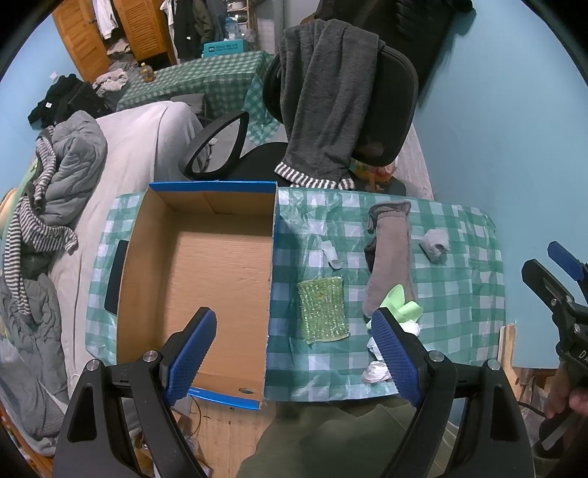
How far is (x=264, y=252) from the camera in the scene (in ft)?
1.281

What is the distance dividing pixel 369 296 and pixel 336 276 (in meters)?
0.069

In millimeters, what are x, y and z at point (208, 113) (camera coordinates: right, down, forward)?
(-616, -979, 1345)

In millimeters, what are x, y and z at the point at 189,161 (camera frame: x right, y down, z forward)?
(-287, -238, 546)

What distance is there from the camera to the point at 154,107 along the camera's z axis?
0.884m

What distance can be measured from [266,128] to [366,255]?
133.5cm

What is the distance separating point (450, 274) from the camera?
382 millimetres

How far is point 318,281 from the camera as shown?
370 mm

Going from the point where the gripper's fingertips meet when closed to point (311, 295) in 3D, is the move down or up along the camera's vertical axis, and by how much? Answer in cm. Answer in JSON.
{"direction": "down", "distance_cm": 4.3}

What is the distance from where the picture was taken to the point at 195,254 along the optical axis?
0.389 m

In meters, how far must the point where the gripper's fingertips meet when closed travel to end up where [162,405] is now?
0.093

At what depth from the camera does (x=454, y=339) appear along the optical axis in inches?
13.35

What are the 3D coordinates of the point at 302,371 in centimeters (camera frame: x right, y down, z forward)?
(1.6, 20.3, 33.2)

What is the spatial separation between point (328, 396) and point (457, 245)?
0.408 metres

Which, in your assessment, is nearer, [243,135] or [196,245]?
[196,245]

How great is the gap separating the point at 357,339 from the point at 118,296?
1.551 feet

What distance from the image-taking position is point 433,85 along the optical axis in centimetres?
63.5

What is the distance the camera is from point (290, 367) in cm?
33.4

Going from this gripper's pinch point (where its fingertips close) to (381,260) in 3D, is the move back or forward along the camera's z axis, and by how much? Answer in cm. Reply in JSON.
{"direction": "forward", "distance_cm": 19.7}

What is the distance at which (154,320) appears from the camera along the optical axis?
345 mm

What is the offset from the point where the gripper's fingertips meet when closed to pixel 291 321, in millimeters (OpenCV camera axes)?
(-1, 86, 228)

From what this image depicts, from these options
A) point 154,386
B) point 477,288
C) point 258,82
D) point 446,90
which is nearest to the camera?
point 154,386

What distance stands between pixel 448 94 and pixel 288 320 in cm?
95.4

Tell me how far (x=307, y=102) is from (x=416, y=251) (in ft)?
1.624

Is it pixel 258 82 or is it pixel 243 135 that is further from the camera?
pixel 258 82

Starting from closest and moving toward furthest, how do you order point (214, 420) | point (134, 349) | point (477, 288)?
point (134, 349)
point (477, 288)
point (214, 420)
